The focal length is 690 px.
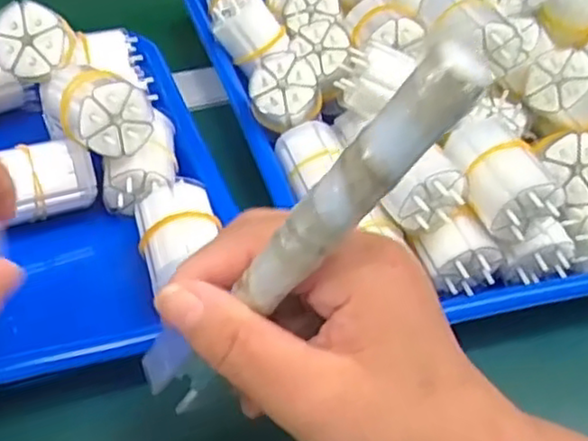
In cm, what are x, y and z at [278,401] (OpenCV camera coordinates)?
(-0.5, 5.4, 20.8)

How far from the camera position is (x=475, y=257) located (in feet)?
1.152

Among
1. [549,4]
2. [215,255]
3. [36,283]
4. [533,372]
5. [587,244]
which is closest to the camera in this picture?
[215,255]

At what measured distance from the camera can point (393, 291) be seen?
0.702ft

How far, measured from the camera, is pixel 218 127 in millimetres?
461

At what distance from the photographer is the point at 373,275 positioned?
214mm

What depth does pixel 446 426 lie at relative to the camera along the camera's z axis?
0.208 metres

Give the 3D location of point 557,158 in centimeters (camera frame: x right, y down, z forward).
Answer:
(14.3, -3.4, 39.1)

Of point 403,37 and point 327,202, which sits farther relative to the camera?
point 403,37

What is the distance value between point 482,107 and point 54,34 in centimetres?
23.8

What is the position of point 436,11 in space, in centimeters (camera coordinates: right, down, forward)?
(8.3, -12.3, 41.4)

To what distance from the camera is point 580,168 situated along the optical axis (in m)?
0.388

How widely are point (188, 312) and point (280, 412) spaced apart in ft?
0.135

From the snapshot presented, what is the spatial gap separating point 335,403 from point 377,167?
72mm

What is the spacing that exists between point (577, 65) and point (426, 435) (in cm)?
25.9

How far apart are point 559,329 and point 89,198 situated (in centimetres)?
42.0

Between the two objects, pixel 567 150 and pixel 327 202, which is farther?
pixel 567 150

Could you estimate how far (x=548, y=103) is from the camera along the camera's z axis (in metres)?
0.395

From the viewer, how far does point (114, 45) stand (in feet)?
1.387

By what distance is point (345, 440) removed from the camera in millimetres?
208

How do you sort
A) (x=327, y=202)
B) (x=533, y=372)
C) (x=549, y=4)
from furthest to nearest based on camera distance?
1. (x=533, y=372)
2. (x=549, y=4)
3. (x=327, y=202)

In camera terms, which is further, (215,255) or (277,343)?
(215,255)

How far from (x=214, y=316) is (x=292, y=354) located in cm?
2.7
